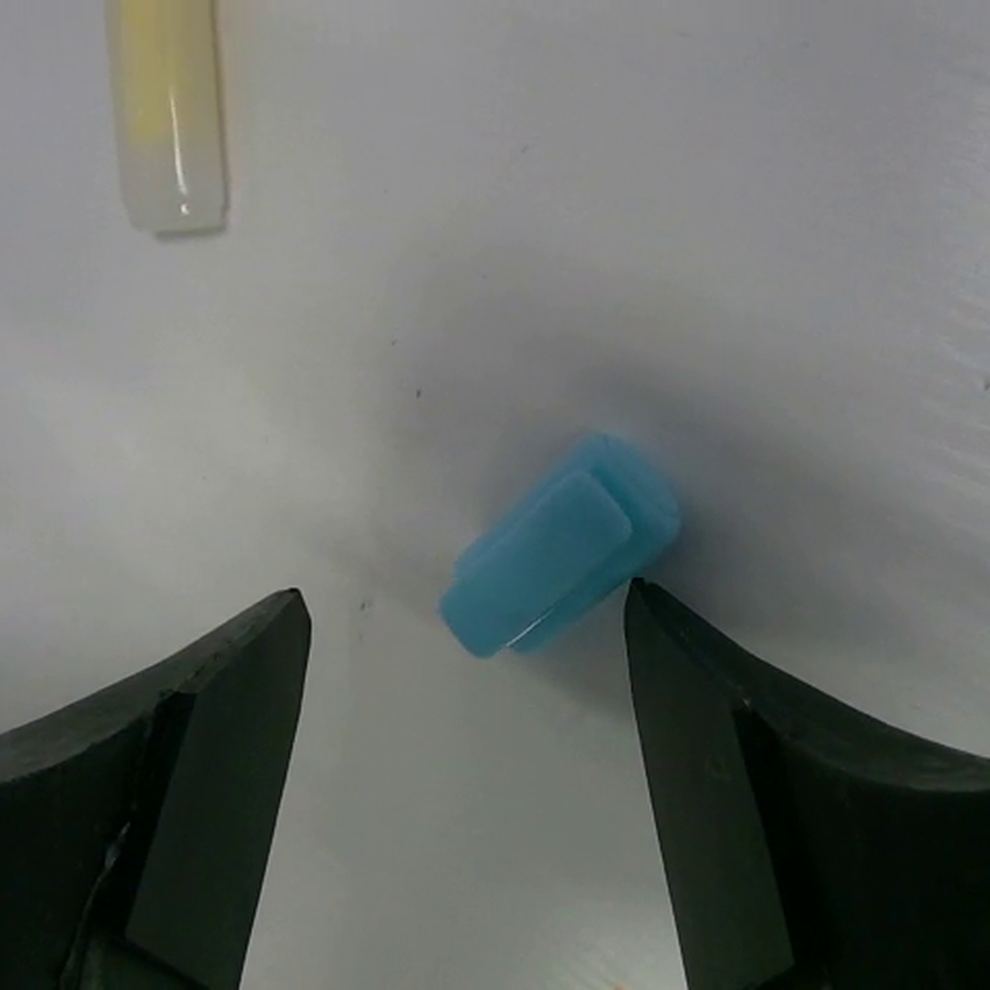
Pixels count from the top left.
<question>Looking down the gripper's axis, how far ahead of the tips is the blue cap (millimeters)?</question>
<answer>That'd be 5 mm.</answer>
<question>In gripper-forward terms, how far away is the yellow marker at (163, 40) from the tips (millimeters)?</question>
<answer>97 mm more.</answer>
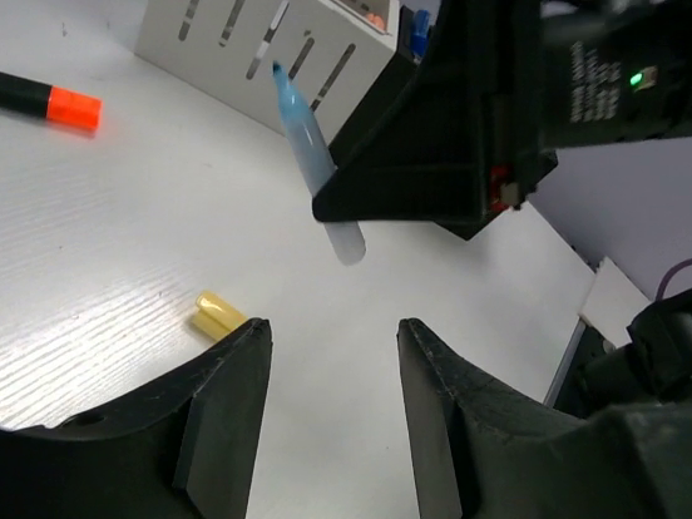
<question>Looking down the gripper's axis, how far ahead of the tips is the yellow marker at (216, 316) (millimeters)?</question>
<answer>That'd be 91 mm.</answer>
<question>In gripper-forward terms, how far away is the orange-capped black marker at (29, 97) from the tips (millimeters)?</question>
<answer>213 mm more.</answer>
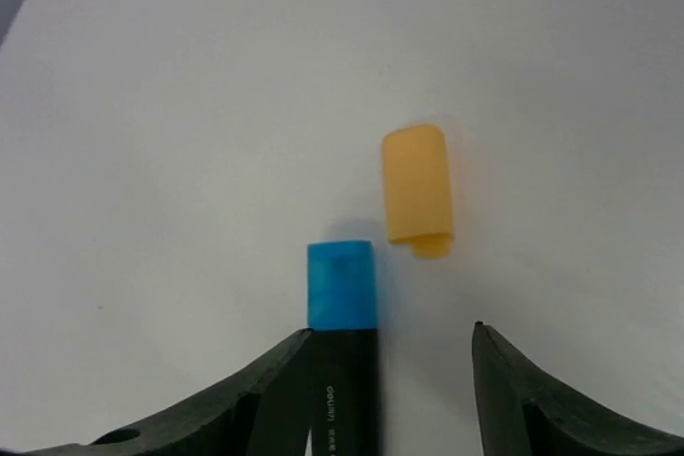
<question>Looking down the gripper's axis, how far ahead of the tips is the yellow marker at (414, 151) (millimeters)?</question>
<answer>That'd be 60 mm.</answer>
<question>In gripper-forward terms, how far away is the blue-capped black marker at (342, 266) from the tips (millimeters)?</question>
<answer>36 mm more.</answer>
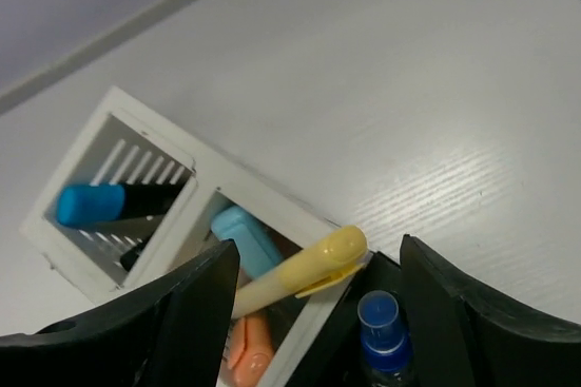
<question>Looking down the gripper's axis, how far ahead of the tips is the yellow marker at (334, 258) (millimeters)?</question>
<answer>That'd be 8 mm.</answer>
